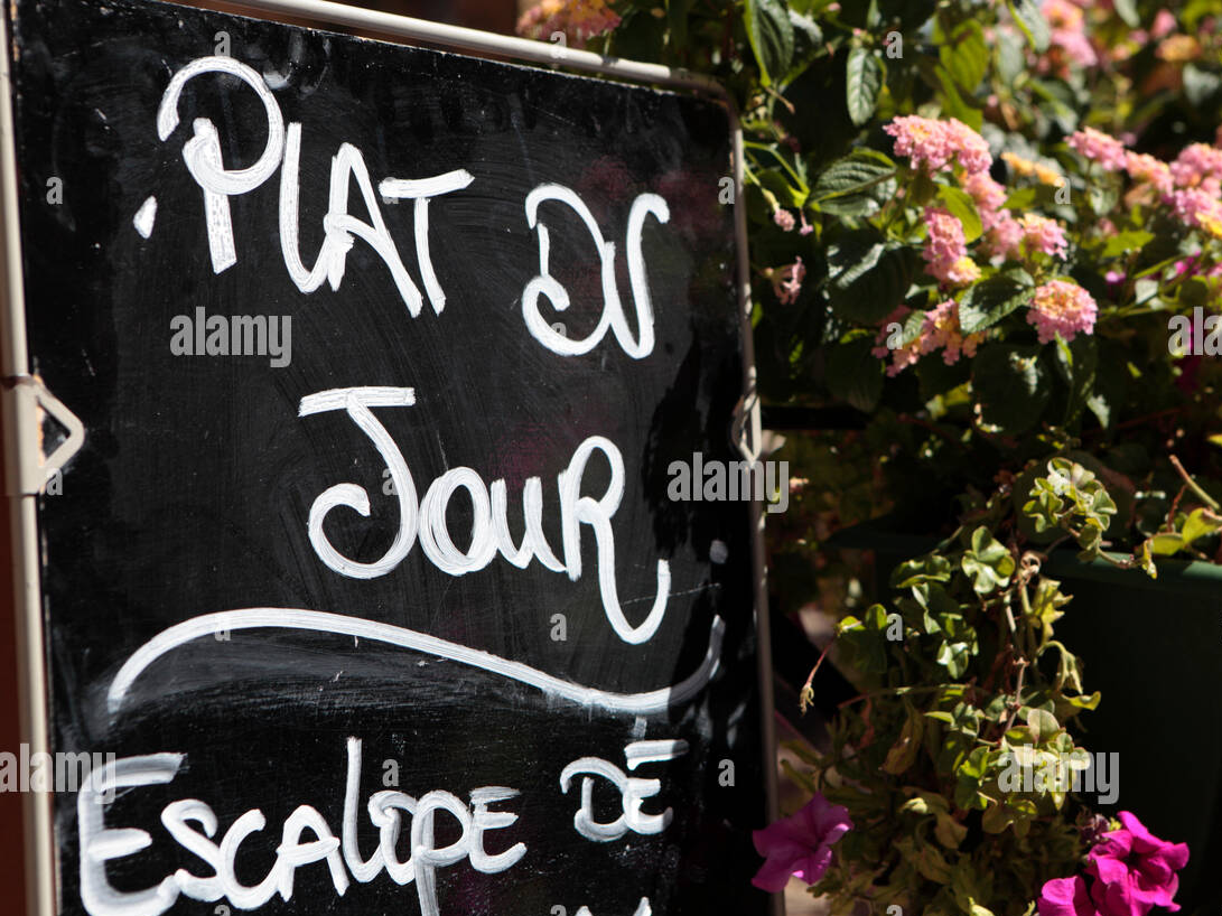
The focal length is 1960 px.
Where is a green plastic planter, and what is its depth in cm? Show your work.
Position in the image: (1174, 691)
Endpoints: (1159, 562), (1197, 906)
Span in pixels = sqrt((1197 - 1159)^2 + (906 - 562)^2) = 346 px
Real span: about 17.5 cm
Distance from the camera = focal length * real span / span in pixels = 1960 * 17.5 / 346 = 99.1 cm
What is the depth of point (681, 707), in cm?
98.1
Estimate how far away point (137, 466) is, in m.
0.83
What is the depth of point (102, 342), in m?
0.82
